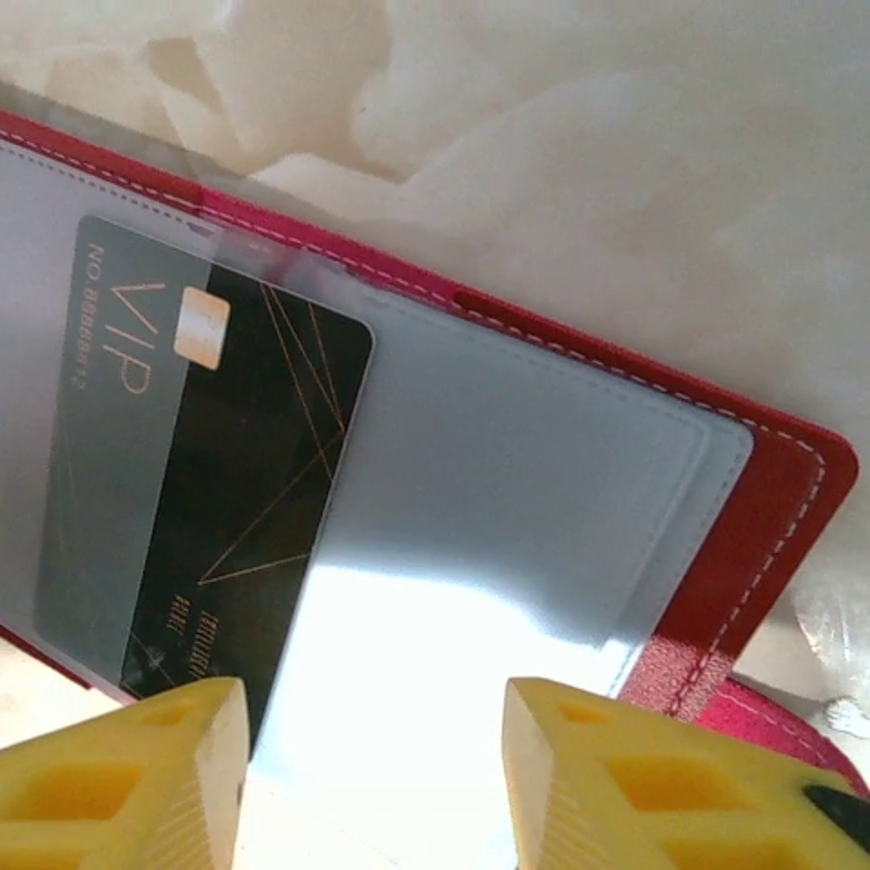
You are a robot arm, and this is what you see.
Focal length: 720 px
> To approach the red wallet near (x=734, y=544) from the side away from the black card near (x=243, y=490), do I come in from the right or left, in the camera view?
Right
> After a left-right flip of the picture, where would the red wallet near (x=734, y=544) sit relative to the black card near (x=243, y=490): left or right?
Left
